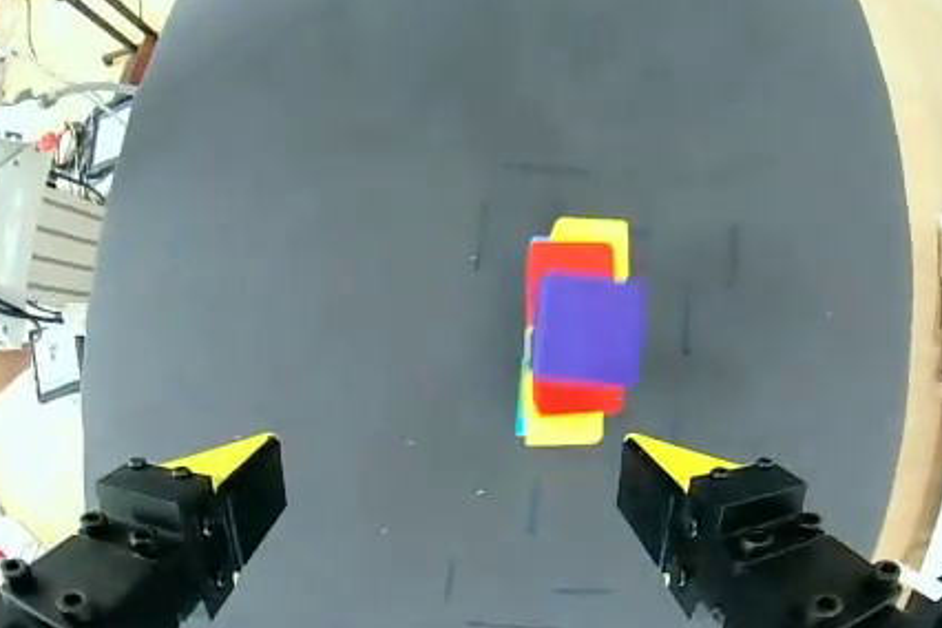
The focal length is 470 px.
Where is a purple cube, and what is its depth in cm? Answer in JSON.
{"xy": [589, 339], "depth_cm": 14.5}
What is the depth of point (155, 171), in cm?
32.0
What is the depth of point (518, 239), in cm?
27.9
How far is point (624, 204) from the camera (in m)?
0.274
